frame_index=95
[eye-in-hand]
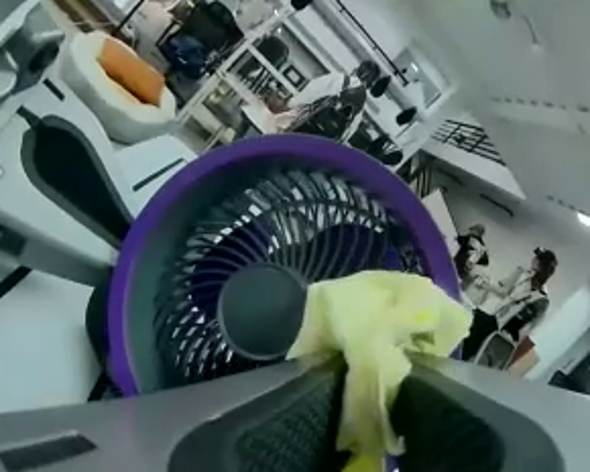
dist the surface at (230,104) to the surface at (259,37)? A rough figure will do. Approximately 0.7 m.
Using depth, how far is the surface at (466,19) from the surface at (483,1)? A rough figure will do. Best guess: 0.4 m.
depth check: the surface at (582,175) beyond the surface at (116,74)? Yes.
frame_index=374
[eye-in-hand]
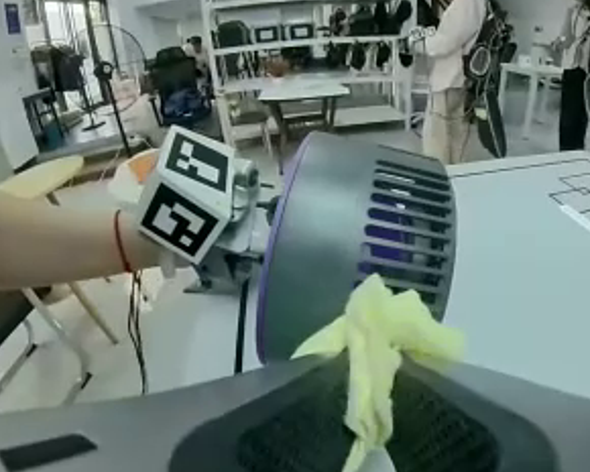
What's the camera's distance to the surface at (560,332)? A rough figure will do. Looks like 0.2 m.
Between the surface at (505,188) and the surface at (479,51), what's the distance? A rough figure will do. Straight line: 1.3 m.
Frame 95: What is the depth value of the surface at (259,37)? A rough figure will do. Roughly 2.7 m.
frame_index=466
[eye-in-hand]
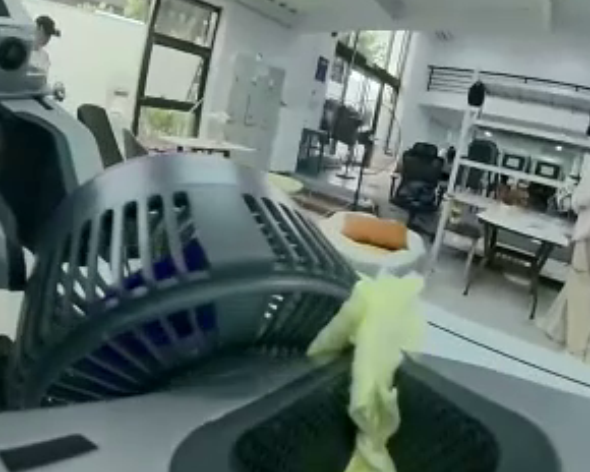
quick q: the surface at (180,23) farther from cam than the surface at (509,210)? Yes.
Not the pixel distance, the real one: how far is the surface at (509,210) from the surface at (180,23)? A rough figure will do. Around 4.7 m, point to point.
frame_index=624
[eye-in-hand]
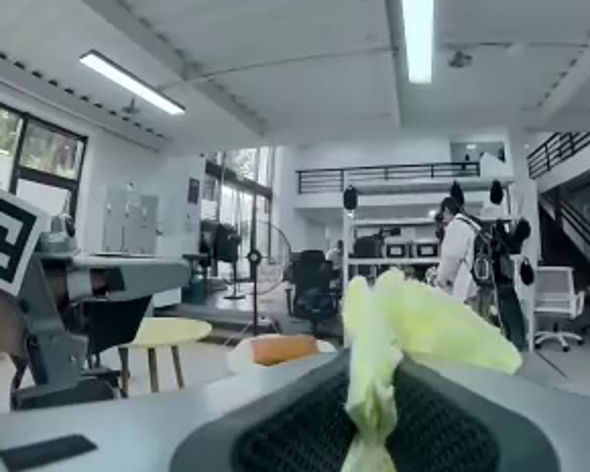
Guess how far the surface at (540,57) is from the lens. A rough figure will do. I'd estimate 2.0 m.
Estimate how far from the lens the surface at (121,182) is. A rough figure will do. About 4.4 m from the camera.
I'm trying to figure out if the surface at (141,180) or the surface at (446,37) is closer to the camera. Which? It's the surface at (446,37).
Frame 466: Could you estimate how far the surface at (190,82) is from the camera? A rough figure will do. The camera is 4.2 m from the surface at (190,82).
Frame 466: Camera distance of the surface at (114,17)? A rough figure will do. Somewhere near 3.2 m.
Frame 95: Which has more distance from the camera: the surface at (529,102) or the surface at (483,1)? The surface at (529,102) lies farther out.
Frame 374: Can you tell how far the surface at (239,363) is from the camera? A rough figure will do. It's 0.3 m away.
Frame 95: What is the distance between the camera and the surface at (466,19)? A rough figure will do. 2.4 m, roughly.
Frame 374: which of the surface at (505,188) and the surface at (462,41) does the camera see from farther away It's the surface at (462,41).
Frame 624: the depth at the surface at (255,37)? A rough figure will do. Estimated at 2.4 m.
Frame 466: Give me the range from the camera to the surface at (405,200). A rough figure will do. That's 3.3 m.
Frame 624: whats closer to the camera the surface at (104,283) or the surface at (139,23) The closer one is the surface at (104,283).
